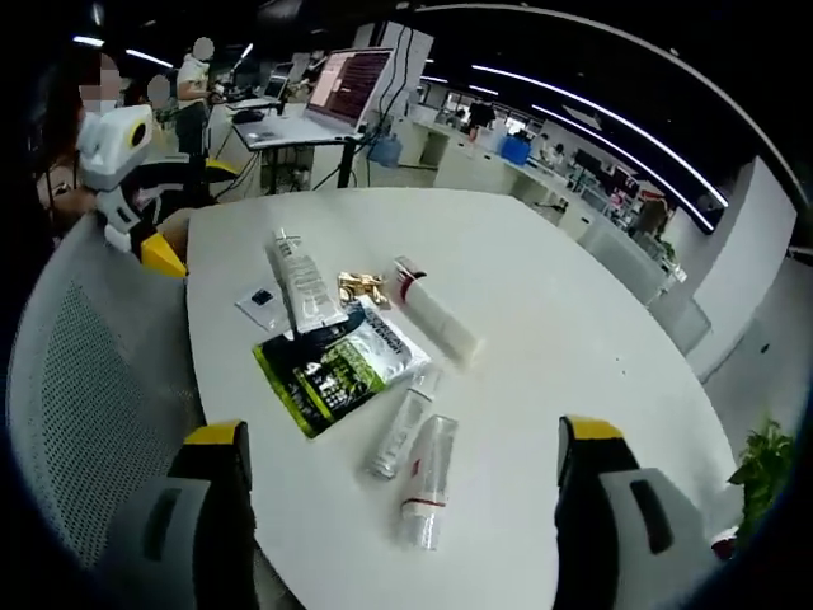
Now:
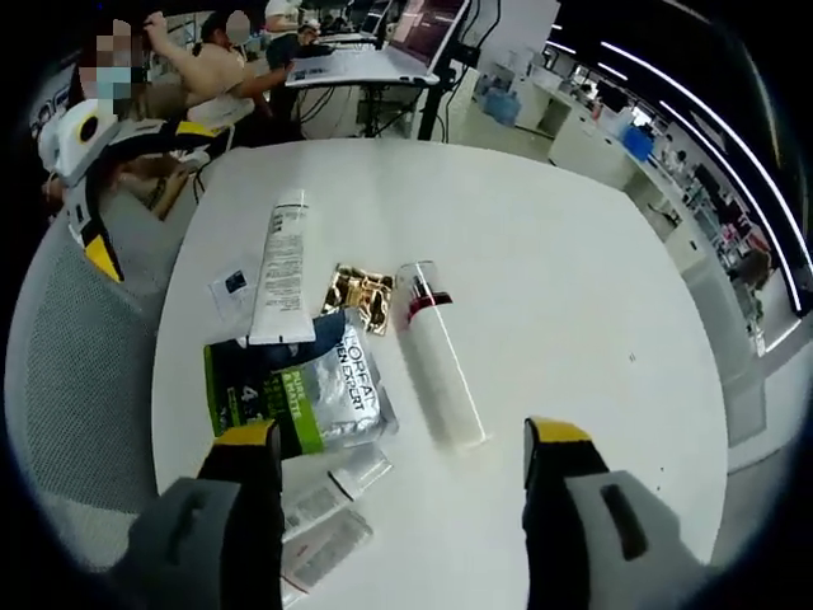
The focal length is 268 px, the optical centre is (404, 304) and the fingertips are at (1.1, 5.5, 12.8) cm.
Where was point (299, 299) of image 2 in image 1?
[326, 295]
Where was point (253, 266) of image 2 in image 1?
[271, 284]
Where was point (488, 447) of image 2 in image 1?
[486, 351]
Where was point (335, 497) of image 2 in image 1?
[421, 403]
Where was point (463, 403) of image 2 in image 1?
[459, 328]
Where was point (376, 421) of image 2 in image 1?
[413, 358]
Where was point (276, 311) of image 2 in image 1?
[313, 306]
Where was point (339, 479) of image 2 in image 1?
[419, 389]
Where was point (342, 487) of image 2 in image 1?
[423, 394]
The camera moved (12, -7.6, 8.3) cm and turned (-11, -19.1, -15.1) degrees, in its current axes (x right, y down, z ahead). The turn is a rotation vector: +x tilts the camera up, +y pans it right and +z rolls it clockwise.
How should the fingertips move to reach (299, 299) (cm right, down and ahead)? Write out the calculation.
In image 1: (326, 295)
Lens distortion: small
With the camera's turn undone = (326, 295) rotated by (11, 19.1, 15.1) degrees = (428, 236)
Disparity in x = 428 - 299 = 129 px
Pixels from centre = 428 - 404 = 24 px
Depth = (focal length · move right - pixels from centre · move ahead) / disparity = (268 · 12 - 24 · 8.3) / 129 = (3216 - 199.2) / 129 = 3016.8 / 129 = 23.4 cm
Right of the camera ≈ -9.7 cm
Down from the camera ≈ -0.5 cm
Offset = (right, down, depth) - fingertips = (-9.7, -0.5, 23.4) - (1.1, 5.5, 12.8) = (-10.8, -6.0, 10.6) cm
Would closing now pinch that exact spot? no
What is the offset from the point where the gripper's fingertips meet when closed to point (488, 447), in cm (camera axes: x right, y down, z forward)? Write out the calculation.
In image 1: (486, 351)
Lens distortion: too large to triangulate
Estimated depth ≈ 20.3 cm
Right of the camera ≈ 7.4 cm
Down from the camera ≈ 12.6 cm
Offset = (right, down, depth) - fingertips = (7.4, 12.6, 20.3) - (1.1, 5.5, 12.8) = (6.3, 7.1, 7.5) cm
Would closing now pinch that exact spot? no
